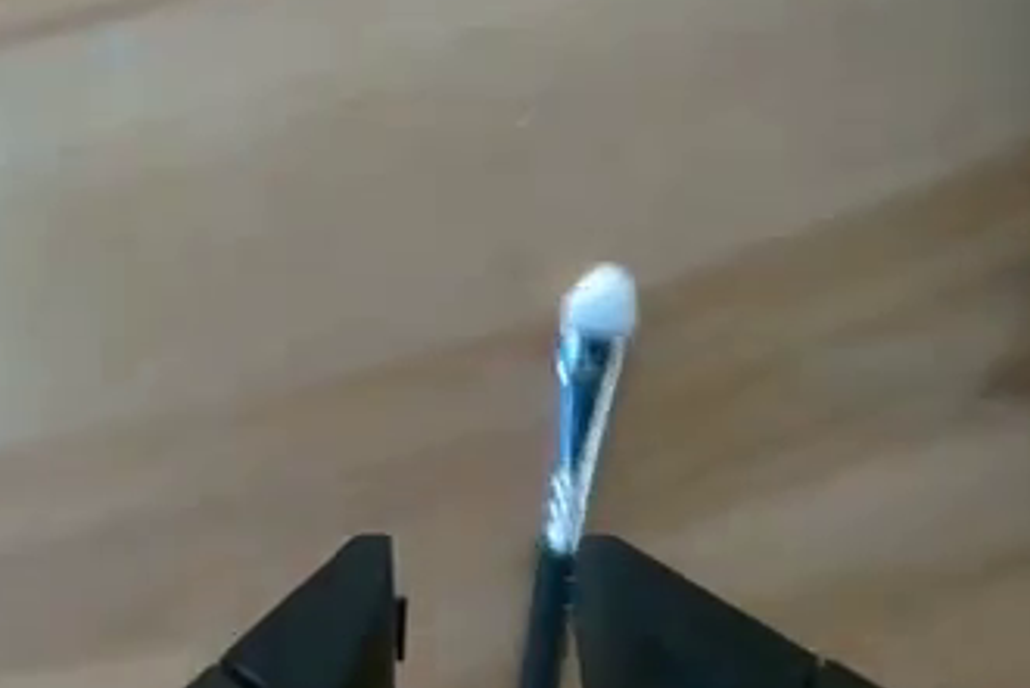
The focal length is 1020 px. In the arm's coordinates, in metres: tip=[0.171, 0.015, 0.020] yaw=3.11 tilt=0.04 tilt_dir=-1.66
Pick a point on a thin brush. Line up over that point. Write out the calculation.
Thin brush: pixel (595, 309)
Going straight down, the gripper lands at: (480, 450)
Gap right in the picture ≈ 0.015 m
Gap up in the picture ≈ 0.020 m
Picture right, in the arm's axes = (cos(yaw), sin(yaw)) = (cos(3.11), sin(3.11)) = (-1.000, 0.032)
Picture up, in the arm's axes = (-sin(yaw), cos(yaw)) = (-0.032, -1.000)
Move = gap right · picture right + gap up · picture up = 0.015 · (-1.000, 0.032) + 0.020 · (-0.032, -1.000) = (-0.016, -0.020) m
Target = tip + move = (0.171, 0.015) + (-0.016, -0.020) = (0.155, -0.005) m
Length of the move = √((-0.016)² + (-0.020)²) = 0.026 m
Lined up before the move (within 0.02 m)? 0.026 ≥ 0.02, so no
